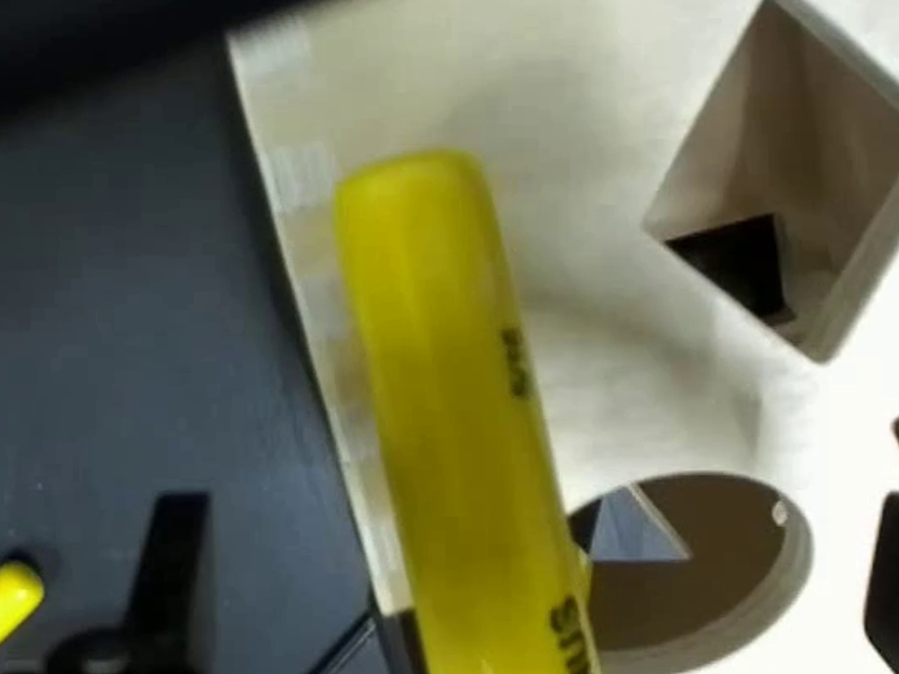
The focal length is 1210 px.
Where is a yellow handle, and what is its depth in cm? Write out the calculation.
Pixel: (494, 565)
Opposite edges: (392, 503), (553, 469)
Size in pixels = √((553 − 392)² + (503 − 469)²) = 165 px
Actual size ≈ 1.8 cm
Distance from the camera = focal length × actual size / size in pixels = 1210 × 1.8 / 165 = 13.2 cm
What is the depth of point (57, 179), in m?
0.294
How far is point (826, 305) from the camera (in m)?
0.176
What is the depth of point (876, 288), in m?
0.169
